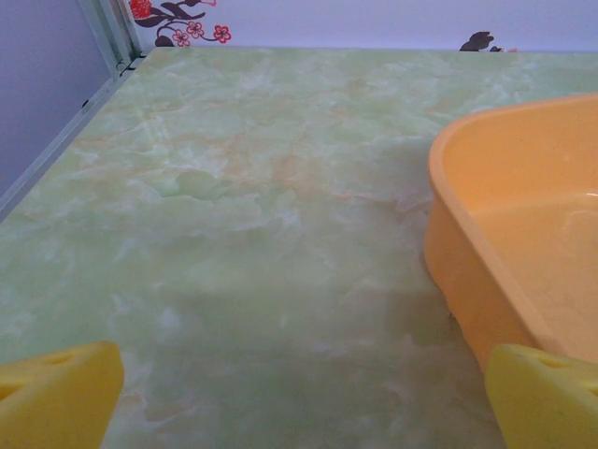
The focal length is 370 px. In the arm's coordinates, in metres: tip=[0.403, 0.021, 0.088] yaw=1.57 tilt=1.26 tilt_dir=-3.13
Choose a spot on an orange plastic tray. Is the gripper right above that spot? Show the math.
Orange plastic tray: pixel (511, 236)
Going straight down, the gripper lands at: (308, 421)
Error right in the image: about 0.111 m
Error up in the image: about 0.091 m
Image right, in the arm's axes = (cos(yaw), sin(yaw)) = (cos(1.57), sin(1.57)) = (0.001, 1.000)
Image up, in the arm's axes = (-sin(yaw), cos(yaw)) = (-1.000, 0.001)
Move = error right * image right + error up * image up = 0.111 * (0.001, 1.000) + 0.091 * (-1.000, 0.001) = (-0.091, 0.111) m
Goal = tip + move = (0.403, 0.021) + (-0.091, 0.111) = (0.312, 0.132) m
Distance to move = sqrt((-0.091)^2 + 0.111^2) = 0.144 m
Lined up (within 0.02 m)? 0.144 >= 0.02, so no
